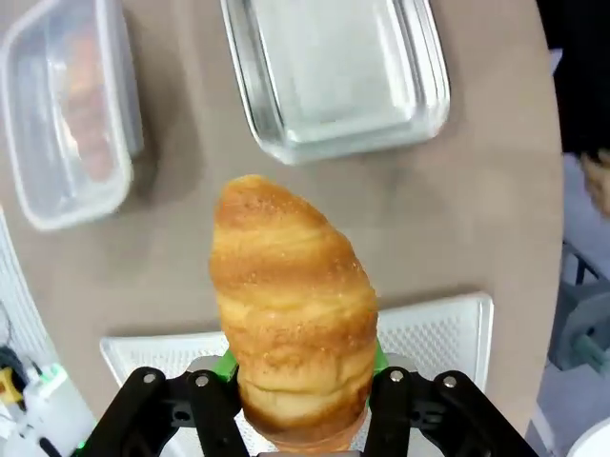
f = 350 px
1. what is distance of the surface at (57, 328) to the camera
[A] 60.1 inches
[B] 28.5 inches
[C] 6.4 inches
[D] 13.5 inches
D
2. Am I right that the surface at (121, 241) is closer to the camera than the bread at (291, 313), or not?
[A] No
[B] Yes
A
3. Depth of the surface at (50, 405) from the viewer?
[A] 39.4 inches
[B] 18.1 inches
B
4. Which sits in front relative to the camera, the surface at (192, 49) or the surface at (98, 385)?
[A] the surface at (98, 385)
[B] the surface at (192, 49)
B
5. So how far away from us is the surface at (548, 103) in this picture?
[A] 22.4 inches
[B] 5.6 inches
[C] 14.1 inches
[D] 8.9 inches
D
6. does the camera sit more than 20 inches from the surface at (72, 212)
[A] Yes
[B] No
B
